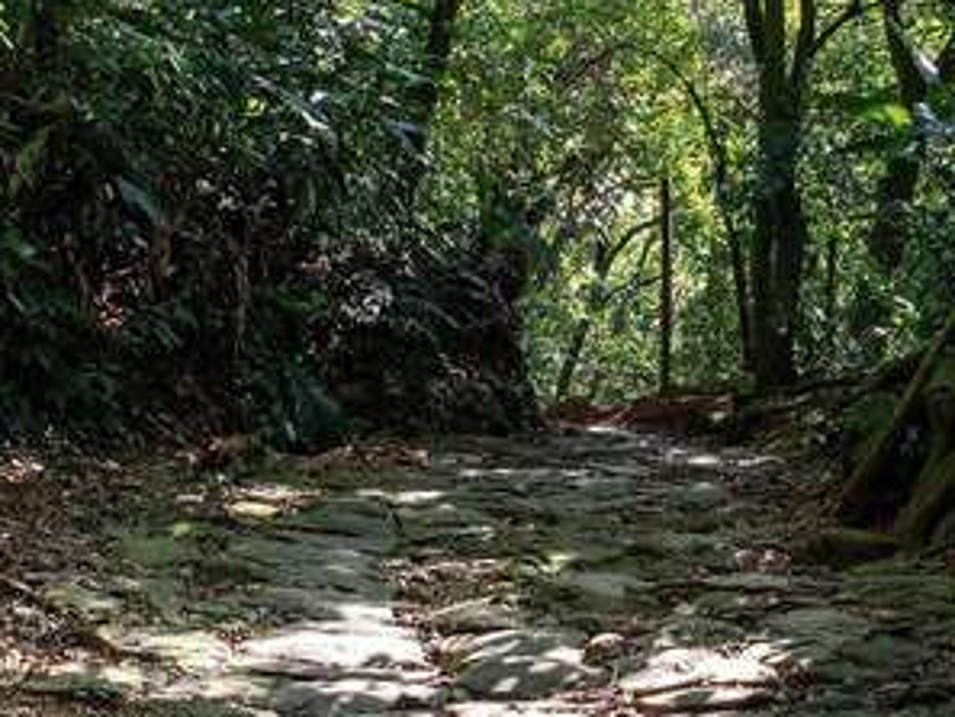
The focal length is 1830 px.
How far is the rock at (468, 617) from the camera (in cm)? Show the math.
Opposite edges: (425, 622), (522, 614)
Physical size: about 37.0 cm
Size in pixels = sqrt((522 - 425)^2 + (622 - 614)^2) = 97 px
Depth = focal length * physical size / size in pixels = 1830 * 37.0 / 97 = 698.0 cm
